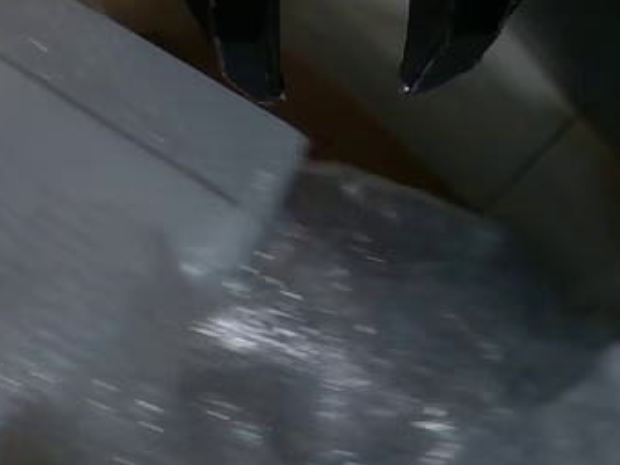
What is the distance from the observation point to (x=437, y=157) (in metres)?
0.852

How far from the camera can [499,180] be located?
0.870 metres

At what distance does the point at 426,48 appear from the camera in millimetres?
95

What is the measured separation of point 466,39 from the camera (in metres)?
0.089
